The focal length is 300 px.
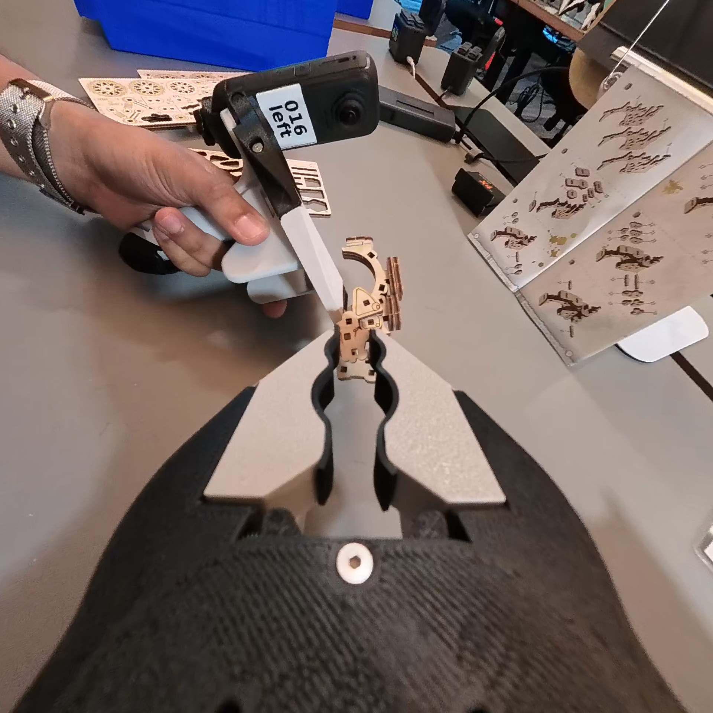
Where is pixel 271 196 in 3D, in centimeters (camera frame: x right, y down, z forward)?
(-4.6, -8.6, 16.0)

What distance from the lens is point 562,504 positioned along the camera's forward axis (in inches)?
2.48

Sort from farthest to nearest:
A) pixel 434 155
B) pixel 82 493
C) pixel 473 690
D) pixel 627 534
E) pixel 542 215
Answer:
pixel 434 155
pixel 542 215
pixel 627 534
pixel 82 493
pixel 473 690

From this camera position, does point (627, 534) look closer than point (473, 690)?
No

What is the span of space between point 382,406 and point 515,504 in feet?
0.175

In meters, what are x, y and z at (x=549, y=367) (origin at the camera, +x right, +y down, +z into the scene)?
(0.173, 0.010, 0.269)

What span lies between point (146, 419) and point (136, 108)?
324 millimetres

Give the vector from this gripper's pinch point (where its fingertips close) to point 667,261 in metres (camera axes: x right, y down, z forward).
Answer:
(0.230, -0.056, 0.069)

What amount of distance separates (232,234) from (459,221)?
0.283m

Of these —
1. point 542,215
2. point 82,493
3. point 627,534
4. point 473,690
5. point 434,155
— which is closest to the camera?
point 473,690

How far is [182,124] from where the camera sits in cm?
30.5

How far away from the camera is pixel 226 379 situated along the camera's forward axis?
0.197 m

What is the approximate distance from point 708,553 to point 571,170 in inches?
12.40

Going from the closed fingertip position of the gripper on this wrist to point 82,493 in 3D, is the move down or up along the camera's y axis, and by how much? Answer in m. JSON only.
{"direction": "down", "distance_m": 0.084}

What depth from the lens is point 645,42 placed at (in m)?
0.242

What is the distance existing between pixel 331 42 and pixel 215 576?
781 mm

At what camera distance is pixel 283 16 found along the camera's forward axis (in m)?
0.375

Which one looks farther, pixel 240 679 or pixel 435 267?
pixel 435 267

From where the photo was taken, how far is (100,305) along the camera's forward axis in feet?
0.665

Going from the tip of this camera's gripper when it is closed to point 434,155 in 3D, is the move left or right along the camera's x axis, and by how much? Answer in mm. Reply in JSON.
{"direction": "right", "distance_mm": 110}

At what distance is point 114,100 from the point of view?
296mm

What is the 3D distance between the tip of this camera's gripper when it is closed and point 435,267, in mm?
187

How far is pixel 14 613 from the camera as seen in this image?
127mm

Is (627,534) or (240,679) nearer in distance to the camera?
(240,679)

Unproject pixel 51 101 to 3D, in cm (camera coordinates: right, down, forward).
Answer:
(-16.7, -13.9, 16.3)

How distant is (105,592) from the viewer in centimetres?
4.9

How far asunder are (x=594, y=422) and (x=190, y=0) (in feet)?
1.999
